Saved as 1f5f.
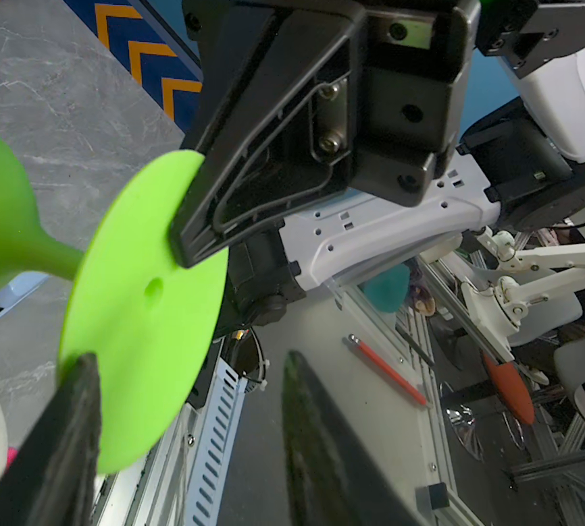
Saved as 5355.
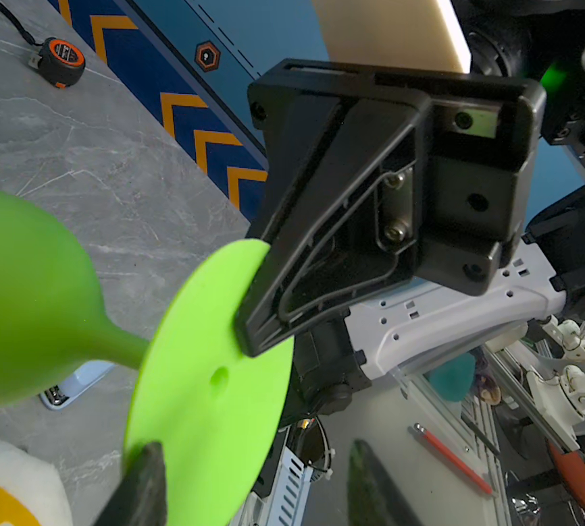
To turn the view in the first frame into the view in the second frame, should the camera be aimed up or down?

Up

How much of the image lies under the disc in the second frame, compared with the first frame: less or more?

Less

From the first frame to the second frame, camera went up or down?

Up

